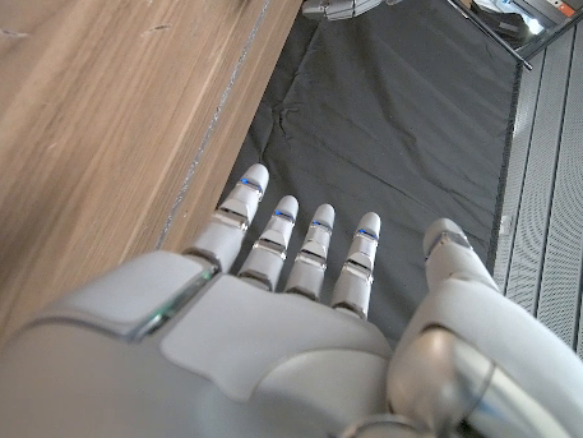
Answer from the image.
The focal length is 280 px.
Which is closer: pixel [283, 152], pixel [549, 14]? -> pixel [283, 152]
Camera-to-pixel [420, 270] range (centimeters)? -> 76.4 cm
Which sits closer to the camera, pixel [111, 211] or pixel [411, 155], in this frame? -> pixel [111, 211]
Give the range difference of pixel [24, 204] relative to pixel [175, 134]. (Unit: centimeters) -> -15.4 cm
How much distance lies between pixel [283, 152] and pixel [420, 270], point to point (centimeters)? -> 48.0 cm
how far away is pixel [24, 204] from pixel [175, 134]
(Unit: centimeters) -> 17.2 cm
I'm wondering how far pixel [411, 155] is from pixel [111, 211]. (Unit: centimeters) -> 76.8 cm
